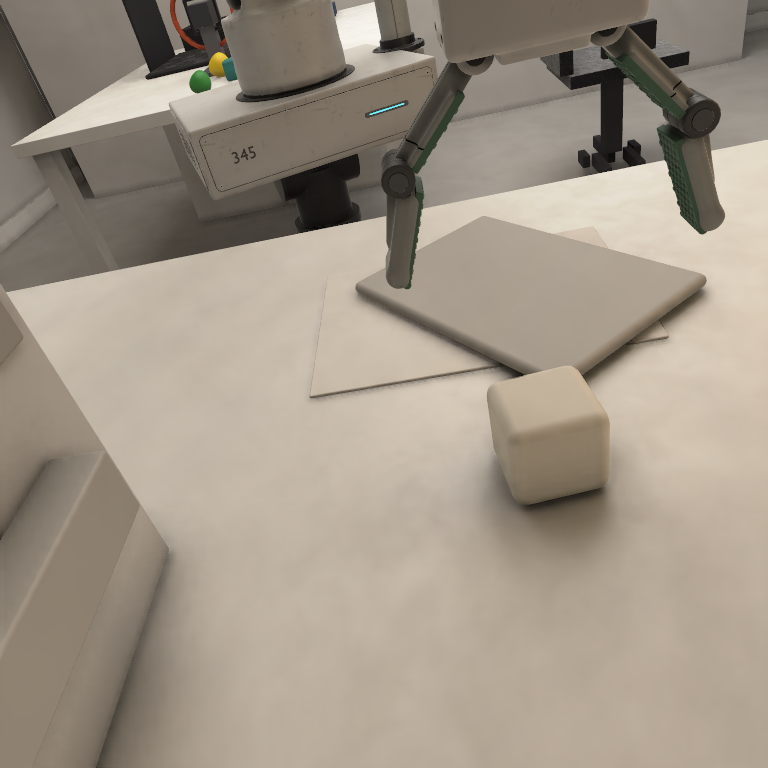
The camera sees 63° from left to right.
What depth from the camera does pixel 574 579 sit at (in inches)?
12.87

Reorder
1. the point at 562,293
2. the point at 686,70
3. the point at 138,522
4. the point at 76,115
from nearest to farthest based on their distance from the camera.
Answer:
the point at 138,522, the point at 562,293, the point at 76,115, the point at 686,70

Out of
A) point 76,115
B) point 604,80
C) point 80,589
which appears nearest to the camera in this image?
point 80,589

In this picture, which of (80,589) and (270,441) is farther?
(270,441)

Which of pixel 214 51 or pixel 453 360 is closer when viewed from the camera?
pixel 453 360

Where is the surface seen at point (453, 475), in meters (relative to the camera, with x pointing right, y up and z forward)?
(0.045, -0.059, 0.404)

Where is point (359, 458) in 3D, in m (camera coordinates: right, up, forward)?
(-0.017, -0.052, 0.435)

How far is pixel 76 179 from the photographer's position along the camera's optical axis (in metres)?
4.451

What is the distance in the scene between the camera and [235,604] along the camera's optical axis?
35.8 centimetres

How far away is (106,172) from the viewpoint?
395.7 cm

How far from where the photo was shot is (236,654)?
1.091 feet

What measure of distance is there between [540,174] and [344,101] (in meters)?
2.133

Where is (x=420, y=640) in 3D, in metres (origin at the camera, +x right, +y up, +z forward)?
(0.019, -0.130, 0.317)

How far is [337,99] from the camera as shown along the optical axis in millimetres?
904

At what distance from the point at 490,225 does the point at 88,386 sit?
43.2cm

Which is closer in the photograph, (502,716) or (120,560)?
(502,716)

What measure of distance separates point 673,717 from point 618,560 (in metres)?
0.081

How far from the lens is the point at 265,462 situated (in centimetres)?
45.2

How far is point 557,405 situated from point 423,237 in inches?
15.78

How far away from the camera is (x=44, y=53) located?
3555mm

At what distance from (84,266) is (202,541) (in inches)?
121.80

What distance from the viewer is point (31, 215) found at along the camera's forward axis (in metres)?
3.882

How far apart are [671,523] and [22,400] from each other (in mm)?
336
